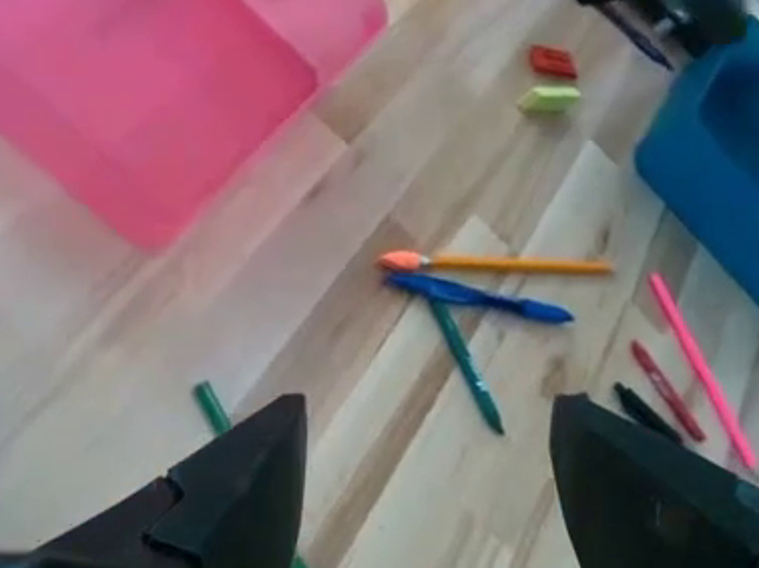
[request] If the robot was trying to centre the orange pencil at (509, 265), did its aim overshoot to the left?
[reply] Yes
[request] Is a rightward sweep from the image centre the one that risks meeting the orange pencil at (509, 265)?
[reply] Yes
